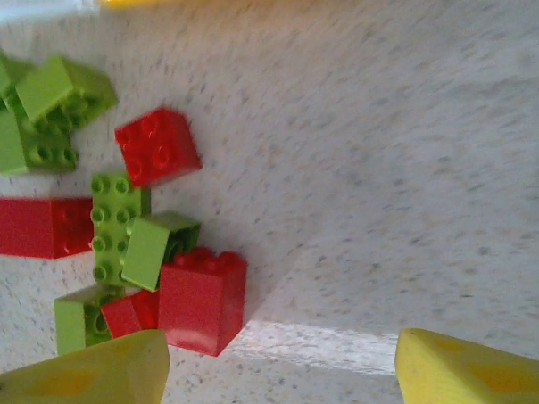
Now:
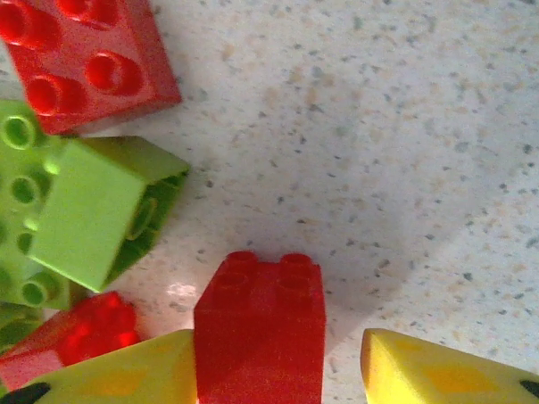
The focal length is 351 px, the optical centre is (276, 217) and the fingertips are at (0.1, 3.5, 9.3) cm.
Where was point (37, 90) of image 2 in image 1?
[131, 166]
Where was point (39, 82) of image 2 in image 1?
[133, 162]
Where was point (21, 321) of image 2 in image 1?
[113, 295]
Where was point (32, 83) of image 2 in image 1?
[129, 162]
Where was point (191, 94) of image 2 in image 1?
[208, 163]
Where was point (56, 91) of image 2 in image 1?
[140, 165]
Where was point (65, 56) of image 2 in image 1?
[145, 148]
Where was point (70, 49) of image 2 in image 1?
[147, 145]
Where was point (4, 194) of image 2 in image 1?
[112, 220]
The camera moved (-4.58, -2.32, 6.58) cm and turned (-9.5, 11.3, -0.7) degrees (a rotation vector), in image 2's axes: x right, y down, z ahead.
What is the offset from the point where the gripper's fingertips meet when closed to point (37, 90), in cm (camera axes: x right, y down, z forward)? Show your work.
Match in image 1: (131, 166)
Lens distortion: small
Without the rotation = (131, 166) rotated by (9.5, -11.3, 0.7) degrees = (34, 92)
Shift in x = 34 − 37 = -3 px, too small to triangulate
Depth by eye ≈ 8.2 cm
Right of the camera = (x − centre x) × depth / focal length = (37 − 276) × 8.2 / 351 = -5.6 cm
Down from the camera = (y − centre y) × depth / focal length = (90 − 217) × 8.2 / 351 = -3.0 cm
From the fingertips = (right, down, depth) − fingertips = (-5.6, -3.0, 8.2) − (0.1, 3.5, 9.3) = (-5.7, -6.5, -1.1) cm
Between the fingers? no
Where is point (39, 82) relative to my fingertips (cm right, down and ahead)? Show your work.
Match in image 1: (133, 162)
Lens distortion: small
Without the rotation = (133, 162) rotated by (9.5, -11.3, 0.7) degrees = (36, 87)
Shift in y = 87 − 82 = 5 px, too small to triangulate
Depth by eye ≈ 8.2 cm
Right of the camera = (x − centre x) × depth / focal length = (39 − 276) × 8.2 / 351 = -5.5 cm
Down from the camera = (y − centre y) × depth / focal length = (82 − 217) × 8.2 / 351 = -3.2 cm
From the fingertips = (right, down, depth) − fingertips = (-5.5, -3.2, 8.2) − (0.1, 3.5, 9.3) = (-5.6, -6.7, -1.1) cm
Between the fingers? no
